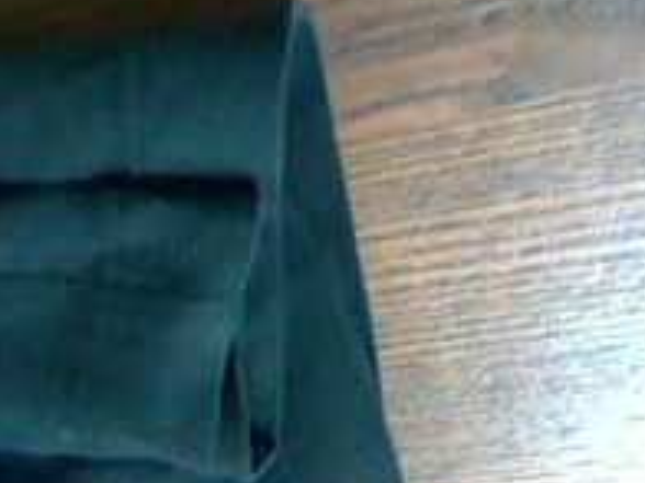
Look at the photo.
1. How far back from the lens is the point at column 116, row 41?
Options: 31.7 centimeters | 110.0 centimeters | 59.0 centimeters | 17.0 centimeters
17.0 centimeters
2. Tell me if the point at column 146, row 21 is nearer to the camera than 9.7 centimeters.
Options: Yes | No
No
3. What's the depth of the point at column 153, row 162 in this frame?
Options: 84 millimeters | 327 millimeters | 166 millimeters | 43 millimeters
166 millimeters
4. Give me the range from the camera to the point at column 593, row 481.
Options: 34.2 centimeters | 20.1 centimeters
20.1 centimeters
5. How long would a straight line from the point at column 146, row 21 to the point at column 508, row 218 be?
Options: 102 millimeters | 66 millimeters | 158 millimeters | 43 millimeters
66 millimeters
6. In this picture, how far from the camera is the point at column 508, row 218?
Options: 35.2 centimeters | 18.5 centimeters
18.5 centimeters
